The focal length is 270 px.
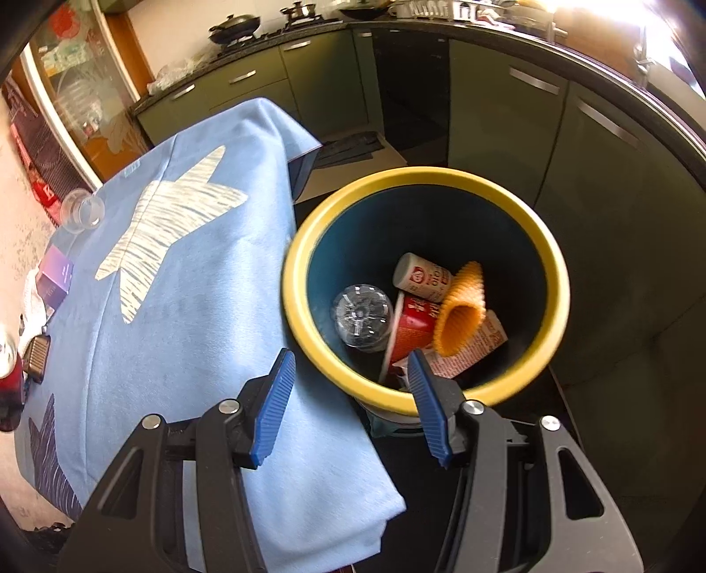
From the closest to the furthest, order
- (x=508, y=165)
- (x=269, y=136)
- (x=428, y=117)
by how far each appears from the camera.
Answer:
(x=269, y=136) < (x=508, y=165) < (x=428, y=117)

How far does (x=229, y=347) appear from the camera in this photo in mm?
136

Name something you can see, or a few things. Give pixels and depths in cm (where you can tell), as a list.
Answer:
- clear plastic bottle (362, 318)
- red paper cup (410, 331): 29.8 cm
- small white bottle (423, 277): 31.4 cm
- orange ribbed sleeve (461, 313): 20.4 cm
- bin (308, 246): 23.0 cm
- printed carton (477, 344): 24.3 cm

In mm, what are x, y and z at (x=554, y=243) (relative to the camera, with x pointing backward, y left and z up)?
(-182, -175, 39)

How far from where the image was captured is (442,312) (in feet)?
0.666

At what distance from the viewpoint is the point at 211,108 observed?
1.105 meters

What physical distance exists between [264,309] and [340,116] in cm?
161.8

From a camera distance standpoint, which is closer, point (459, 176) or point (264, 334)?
point (264, 334)

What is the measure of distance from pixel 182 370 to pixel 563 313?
0.255 m

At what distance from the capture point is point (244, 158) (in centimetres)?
25.1

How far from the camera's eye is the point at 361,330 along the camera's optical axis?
0.264 m

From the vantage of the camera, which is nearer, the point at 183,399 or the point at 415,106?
the point at 183,399

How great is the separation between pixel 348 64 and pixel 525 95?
3.893 feet

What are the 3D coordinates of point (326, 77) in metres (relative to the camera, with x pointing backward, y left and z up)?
(-1.167, 0.128, 1.166)

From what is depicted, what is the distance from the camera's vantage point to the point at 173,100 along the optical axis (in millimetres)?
964

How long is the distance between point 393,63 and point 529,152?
740mm

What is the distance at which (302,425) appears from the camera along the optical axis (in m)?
0.147

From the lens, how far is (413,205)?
27.7cm
